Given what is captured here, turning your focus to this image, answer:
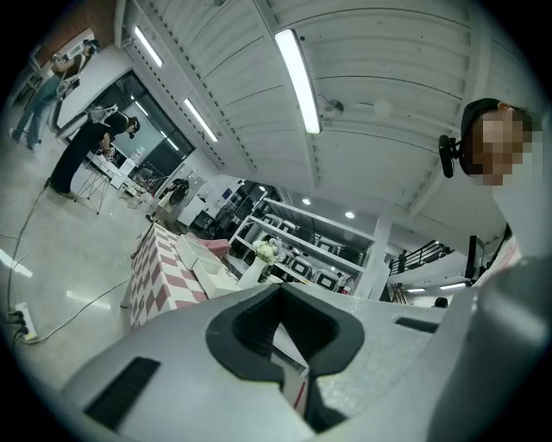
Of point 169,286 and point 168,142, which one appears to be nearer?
point 169,286

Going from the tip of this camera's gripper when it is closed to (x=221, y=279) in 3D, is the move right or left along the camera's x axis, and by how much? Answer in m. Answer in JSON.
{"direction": "left", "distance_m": 0.324}

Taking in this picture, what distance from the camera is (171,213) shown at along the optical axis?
354.1 cm

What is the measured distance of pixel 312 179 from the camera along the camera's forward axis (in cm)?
257.1

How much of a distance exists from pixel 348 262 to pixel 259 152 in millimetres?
3083

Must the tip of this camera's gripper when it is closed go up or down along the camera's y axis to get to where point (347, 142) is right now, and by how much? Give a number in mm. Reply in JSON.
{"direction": "up", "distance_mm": 1233}

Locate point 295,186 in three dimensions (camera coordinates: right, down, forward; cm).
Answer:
(44.1, -82.5, 316.9)

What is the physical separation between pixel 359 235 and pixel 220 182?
4777mm

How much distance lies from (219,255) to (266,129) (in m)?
2.515

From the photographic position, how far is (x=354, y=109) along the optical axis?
1192 mm

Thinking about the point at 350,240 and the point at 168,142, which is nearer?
the point at 350,240

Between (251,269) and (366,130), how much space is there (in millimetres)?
2092

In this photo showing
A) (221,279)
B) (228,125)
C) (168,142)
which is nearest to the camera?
(221,279)

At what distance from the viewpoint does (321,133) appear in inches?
70.64

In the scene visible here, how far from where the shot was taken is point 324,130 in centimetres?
171.9

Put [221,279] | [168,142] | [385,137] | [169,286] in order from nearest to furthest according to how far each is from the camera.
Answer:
[169,286]
[221,279]
[385,137]
[168,142]

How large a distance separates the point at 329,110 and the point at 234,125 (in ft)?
8.053

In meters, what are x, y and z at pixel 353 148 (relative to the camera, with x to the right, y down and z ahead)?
(1.168, -1.102, 1.707)

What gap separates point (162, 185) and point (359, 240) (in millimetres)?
5516

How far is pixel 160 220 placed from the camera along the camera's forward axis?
319.7 cm

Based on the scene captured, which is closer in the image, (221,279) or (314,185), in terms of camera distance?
(221,279)

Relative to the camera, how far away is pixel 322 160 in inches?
89.10

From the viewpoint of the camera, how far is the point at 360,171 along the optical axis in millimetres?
1974

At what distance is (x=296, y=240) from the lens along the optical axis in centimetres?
183.7

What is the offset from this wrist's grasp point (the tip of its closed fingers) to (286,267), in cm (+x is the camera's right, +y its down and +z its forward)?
(12.7, 64.6, 175.0)

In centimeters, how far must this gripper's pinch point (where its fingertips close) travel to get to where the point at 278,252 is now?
68.4

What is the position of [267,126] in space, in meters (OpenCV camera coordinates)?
(-0.192, -1.821, 2.213)
